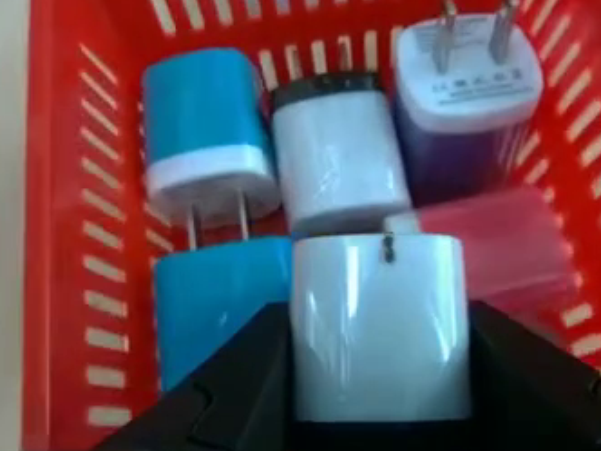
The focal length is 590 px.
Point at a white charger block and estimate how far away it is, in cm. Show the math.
Pixel: (337, 145)
Edges: (277, 163), (397, 145)
Apparent span = √((397 − 277)² + (163 − 145)²) = 121 px
True span ≈ 2.7 cm
Depth = focal length × true span / apparent span = 590 × 2.7 / 121 = 13.2 cm
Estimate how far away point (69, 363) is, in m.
0.106
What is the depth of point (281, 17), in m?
0.144
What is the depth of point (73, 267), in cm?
11.0
